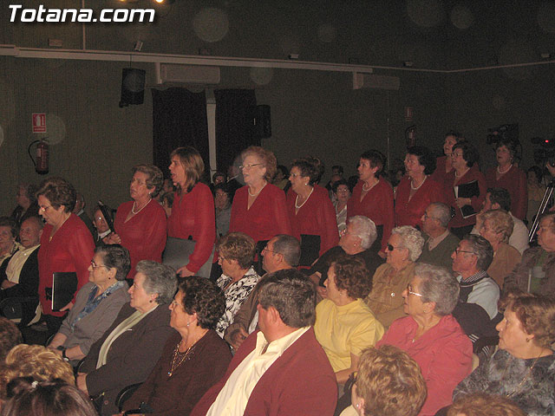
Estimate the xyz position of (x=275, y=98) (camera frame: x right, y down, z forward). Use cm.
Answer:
(-4, -193, 1002)

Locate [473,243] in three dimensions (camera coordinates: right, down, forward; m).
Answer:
(1.13, 0.20, 3.30)

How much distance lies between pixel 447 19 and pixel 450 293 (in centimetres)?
1048

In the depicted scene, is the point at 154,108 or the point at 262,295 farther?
the point at 154,108

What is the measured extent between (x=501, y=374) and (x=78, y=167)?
24.4ft

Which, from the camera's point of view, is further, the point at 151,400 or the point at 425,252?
the point at 425,252

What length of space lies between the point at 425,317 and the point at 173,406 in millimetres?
1180

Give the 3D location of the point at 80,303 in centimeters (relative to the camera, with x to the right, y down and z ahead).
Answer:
(-118, 57, 341)

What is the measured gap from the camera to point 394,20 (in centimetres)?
1110

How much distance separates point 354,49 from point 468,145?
6.19m

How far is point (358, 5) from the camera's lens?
10.6 metres

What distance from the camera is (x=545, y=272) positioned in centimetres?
345

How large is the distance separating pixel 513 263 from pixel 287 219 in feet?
5.11

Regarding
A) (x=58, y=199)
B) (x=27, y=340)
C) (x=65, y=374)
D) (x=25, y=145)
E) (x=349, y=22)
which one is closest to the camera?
(x=65, y=374)

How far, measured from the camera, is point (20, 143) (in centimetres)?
809

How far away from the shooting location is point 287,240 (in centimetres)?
339

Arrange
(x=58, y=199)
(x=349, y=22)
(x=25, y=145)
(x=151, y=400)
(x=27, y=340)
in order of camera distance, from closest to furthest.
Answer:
(x=151, y=400) → (x=58, y=199) → (x=27, y=340) → (x=25, y=145) → (x=349, y=22)

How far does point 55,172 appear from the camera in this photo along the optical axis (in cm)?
834

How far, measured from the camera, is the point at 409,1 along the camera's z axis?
1127cm

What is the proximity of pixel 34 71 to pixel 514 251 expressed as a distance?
274 inches

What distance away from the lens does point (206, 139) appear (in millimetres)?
9547

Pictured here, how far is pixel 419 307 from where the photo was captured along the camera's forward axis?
2.56 meters

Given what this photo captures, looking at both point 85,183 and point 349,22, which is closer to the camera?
point 85,183
